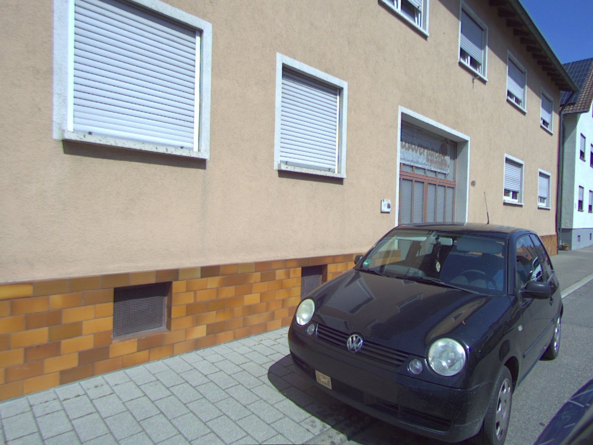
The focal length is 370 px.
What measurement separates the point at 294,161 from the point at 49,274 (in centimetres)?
311

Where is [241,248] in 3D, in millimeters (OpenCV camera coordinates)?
(-654, 292, 4293)

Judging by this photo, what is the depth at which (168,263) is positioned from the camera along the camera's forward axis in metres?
3.66

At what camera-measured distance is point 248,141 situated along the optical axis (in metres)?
4.32

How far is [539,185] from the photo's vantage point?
45.8ft

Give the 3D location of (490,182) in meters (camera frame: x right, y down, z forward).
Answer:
(5.24, -1.05, 10.14)

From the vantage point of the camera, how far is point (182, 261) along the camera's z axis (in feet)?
12.3

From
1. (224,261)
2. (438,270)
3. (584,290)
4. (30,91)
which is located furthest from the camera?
(584,290)

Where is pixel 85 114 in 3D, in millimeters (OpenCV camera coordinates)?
(-1828, -904, 3115)

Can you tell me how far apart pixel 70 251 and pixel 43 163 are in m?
0.71

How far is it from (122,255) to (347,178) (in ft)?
11.4

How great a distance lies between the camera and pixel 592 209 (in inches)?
895

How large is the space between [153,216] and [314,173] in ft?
7.73

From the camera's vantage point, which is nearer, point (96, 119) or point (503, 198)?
point (96, 119)

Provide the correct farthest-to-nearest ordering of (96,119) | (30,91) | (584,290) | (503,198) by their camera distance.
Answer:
(503,198), (584,290), (96,119), (30,91)

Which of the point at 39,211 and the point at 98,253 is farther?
the point at 98,253

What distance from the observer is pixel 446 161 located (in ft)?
28.8

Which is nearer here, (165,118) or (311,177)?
(165,118)

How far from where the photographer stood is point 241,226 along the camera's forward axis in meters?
4.29

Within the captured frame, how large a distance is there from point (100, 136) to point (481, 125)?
9148 millimetres

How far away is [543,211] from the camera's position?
14.4 m

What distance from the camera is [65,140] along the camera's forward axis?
117 inches

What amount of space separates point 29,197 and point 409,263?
389cm
